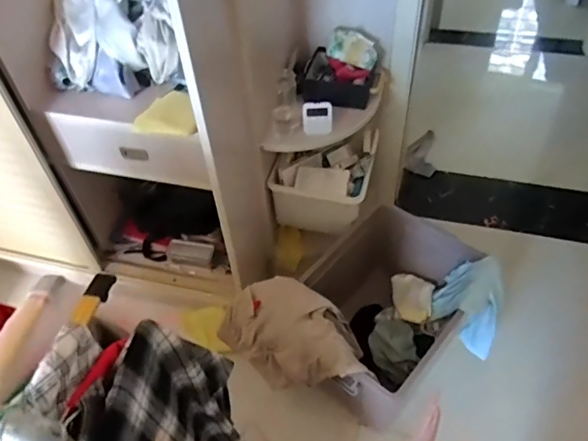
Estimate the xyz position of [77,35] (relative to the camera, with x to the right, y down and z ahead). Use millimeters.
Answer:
(-516, -442, 1169)

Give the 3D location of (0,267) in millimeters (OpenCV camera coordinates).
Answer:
(-1048, 167, 1748)

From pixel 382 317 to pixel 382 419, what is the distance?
0.340m

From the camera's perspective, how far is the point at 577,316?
1369 millimetres

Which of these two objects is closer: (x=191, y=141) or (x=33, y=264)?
(x=191, y=141)

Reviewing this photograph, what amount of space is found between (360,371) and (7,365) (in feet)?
2.552

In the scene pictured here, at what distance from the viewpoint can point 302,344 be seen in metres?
1.118

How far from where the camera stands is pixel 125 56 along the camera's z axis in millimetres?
1133

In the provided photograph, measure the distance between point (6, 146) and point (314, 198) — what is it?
0.763 metres

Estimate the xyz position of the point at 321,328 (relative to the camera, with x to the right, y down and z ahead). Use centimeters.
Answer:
(6.3, 24.9, 112.9)

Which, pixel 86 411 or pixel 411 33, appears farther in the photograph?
pixel 411 33

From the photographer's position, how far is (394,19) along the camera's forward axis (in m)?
1.267

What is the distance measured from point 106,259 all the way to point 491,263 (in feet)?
3.823

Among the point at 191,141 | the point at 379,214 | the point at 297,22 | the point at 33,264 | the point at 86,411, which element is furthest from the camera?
the point at 33,264

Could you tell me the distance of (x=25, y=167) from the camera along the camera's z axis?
1210mm

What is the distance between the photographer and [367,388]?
3.583 feet

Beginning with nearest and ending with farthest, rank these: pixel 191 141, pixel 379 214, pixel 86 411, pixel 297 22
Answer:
pixel 86 411 < pixel 191 141 < pixel 297 22 < pixel 379 214

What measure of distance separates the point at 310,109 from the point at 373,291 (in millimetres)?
652

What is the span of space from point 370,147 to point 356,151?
0.135 feet

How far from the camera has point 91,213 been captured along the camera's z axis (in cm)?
152.0

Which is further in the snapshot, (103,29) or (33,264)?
(33,264)

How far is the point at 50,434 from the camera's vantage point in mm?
384

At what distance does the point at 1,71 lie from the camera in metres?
1.100
